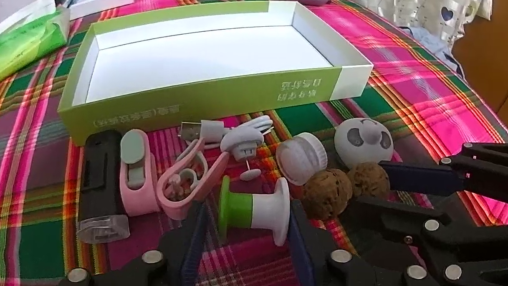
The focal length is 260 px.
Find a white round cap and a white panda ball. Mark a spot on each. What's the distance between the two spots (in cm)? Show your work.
White round cap: pixel (302, 159), depth ~ 13.6 cm
White panda ball: pixel (365, 142), depth ~ 15.4 cm
Difference in the image plane ~ 4.7 cm
Depth difference = 15.4 - 13.6 = 1.8 cm
Distance = sqrt(difference in the image plane**2 + depth difference**2) = sqrt(4.7**2 + 1.8**2) = 5.0 cm
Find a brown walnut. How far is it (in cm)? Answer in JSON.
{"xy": [369, 180], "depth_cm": 12.6}
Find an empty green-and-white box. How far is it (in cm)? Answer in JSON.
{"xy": [204, 92], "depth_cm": 15.9}
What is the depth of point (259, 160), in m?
0.161
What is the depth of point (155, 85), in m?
0.203
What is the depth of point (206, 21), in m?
0.263
